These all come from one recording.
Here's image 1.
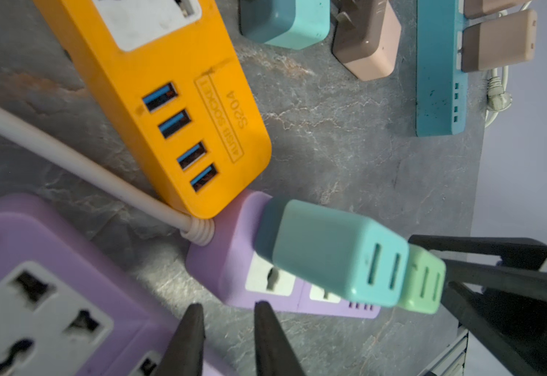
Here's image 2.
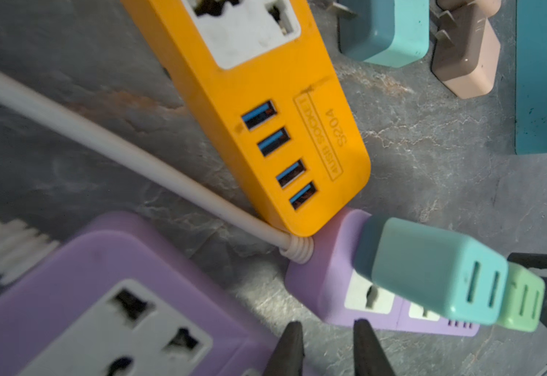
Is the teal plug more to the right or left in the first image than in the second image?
left
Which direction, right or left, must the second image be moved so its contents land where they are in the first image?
left
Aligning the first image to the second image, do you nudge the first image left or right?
right
